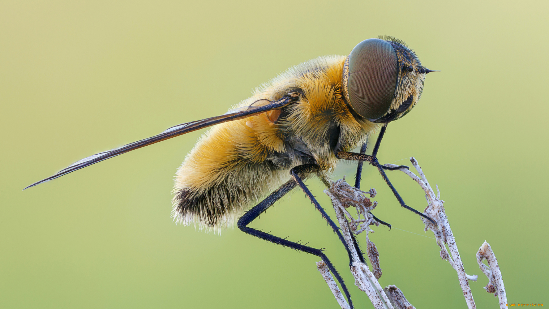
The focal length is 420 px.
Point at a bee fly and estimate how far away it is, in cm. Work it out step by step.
Pixel: (288, 138)
Opposite edges: (31, 184), (429, 69)
Size in the image = √((429 − 31)² + (184 − 69)²) = 414 px
Real size ≈ 1.6 cm
Depth = focal length × real size ÷ size in the image = 420 × 1.6 ÷ 414 = 1.6 cm
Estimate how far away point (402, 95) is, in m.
0.01
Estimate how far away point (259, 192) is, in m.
0.02
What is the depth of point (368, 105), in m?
0.01
